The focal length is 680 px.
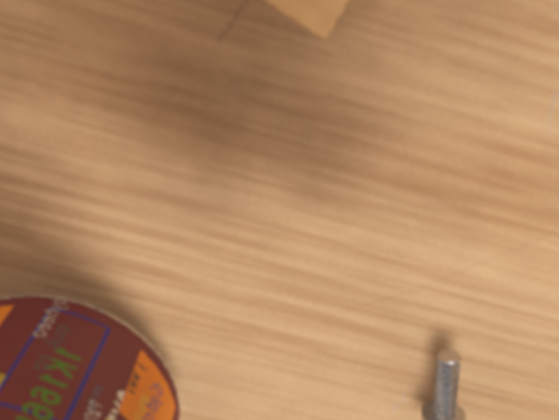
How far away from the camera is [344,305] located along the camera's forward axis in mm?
168

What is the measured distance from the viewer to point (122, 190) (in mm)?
158

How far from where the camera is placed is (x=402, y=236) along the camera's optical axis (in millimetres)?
160

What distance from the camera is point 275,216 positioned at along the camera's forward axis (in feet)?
0.521

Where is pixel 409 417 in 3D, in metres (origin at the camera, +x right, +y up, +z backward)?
(0.035, -0.056, -0.181)

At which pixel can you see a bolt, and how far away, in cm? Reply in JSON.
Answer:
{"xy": [444, 406], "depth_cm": 16.9}

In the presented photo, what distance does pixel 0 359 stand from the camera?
141 mm

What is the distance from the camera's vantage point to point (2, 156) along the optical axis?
0.156 meters

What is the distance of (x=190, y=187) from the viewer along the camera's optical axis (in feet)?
0.514

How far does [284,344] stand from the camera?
0.569ft
